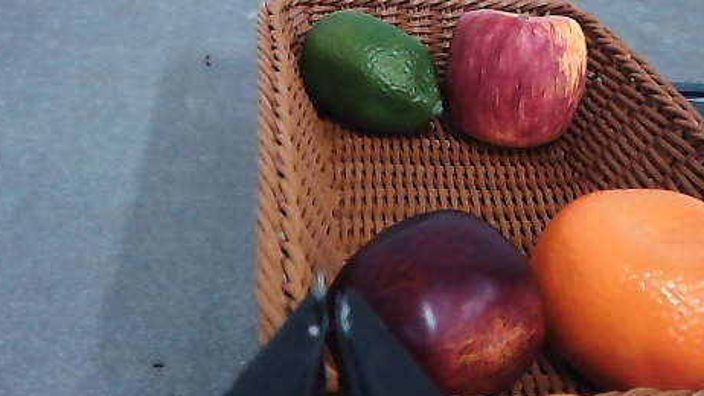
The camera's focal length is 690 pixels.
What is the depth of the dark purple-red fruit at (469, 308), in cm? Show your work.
Physical size ≈ 5.9 cm
Endpoints: (389, 228), (528, 367)
Size in the image = √((528 − 389)² + (367 − 228)²) = 197 px
Distance from the camera = focal length × physical size / size in the image = 690 × 5.9 / 197 = 20.7 cm
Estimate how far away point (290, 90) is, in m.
0.319
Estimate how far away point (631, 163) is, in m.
0.329
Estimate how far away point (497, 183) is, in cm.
34.8
